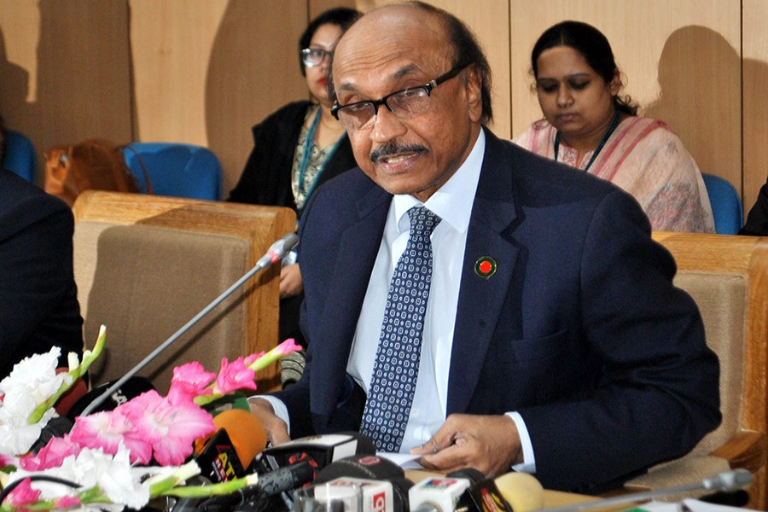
How far is the identity card lanyard at (599, 146) from me, looking through this camera? Roughly 368 centimetres
Width across the foam microphone cover at (239, 433), please. Roughly 6 centimetres
How far does the woman wearing glasses at (299, 148) lie from the point of view of this shot? Roughly 402 centimetres
